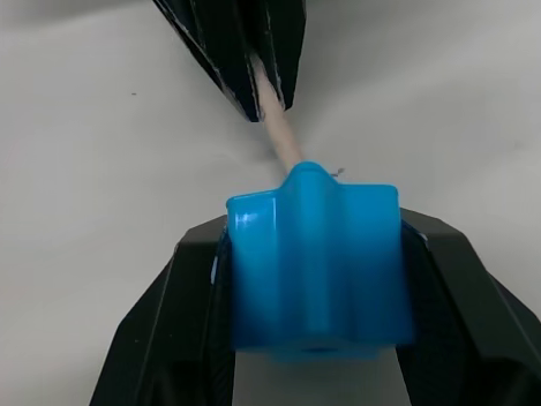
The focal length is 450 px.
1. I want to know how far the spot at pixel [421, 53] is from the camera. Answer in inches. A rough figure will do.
Approx. 5 inches
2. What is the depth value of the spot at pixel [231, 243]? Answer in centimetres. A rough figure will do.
Approx. 8 centimetres
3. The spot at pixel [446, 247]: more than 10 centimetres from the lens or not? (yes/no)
No
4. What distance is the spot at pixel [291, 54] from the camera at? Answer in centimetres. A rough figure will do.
Approx. 9 centimetres
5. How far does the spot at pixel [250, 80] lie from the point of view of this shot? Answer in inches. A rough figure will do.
Approx. 3 inches
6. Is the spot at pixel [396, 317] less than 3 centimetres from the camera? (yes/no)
No
